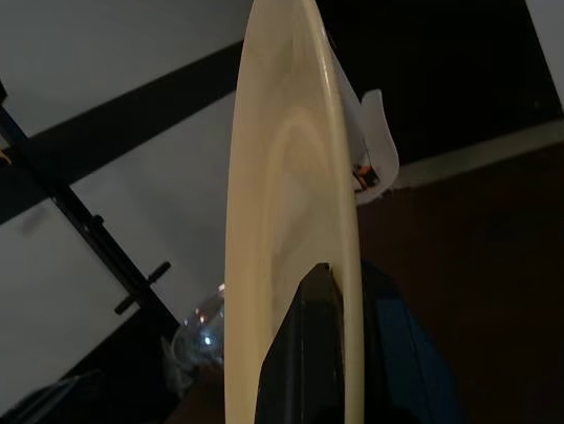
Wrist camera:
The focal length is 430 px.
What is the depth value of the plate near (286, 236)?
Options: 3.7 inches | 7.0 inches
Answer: 7.0 inches
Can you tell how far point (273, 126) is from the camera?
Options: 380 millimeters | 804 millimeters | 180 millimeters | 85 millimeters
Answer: 180 millimeters
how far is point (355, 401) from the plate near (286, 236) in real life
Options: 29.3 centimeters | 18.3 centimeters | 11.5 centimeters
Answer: 11.5 centimeters
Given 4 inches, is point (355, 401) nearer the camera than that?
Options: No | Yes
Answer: Yes
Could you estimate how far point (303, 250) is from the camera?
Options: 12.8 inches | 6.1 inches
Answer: 6.1 inches
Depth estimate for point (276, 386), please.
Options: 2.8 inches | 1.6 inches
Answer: 2.8 inches
